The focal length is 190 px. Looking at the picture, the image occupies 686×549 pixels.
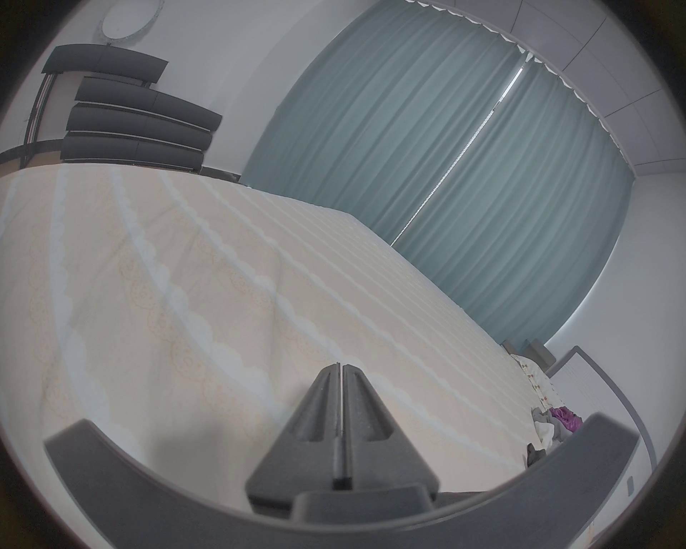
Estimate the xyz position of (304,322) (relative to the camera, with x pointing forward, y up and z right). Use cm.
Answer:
(16.6, -4.3, -3.5)

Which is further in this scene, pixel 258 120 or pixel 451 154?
pixel 258 120

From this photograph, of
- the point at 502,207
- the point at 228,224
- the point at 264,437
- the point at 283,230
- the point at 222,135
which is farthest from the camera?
the point at 222,135

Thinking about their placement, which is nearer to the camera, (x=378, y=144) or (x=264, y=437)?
(x=264, y=437)

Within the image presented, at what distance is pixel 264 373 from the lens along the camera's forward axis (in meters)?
0.10

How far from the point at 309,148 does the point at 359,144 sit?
44.5 cm

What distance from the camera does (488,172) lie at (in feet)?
3.28

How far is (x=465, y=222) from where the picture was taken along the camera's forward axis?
114.9 centimetres

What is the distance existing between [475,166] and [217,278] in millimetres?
1575

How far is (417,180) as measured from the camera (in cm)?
120.6

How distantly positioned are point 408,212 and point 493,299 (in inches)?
37.62

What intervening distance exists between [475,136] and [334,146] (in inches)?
43.24

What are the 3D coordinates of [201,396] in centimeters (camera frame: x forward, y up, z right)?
(7.1, -6.3, -7.3)

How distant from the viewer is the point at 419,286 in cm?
65.9

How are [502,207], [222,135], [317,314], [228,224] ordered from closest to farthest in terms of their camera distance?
[317,314]
[228,224]
[502,207]
[222,135]

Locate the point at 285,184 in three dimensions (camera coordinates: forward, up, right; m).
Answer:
(1.568, 0.832, -0.527)

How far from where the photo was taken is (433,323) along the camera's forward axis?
406 millimetres

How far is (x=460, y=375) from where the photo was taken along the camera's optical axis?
0.27m

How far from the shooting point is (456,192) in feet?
3.69

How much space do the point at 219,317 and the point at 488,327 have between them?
5.784 feet

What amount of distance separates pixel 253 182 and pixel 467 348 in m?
2.12

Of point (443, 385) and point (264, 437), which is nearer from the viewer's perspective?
point (264, 437)

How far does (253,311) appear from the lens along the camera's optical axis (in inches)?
5.47
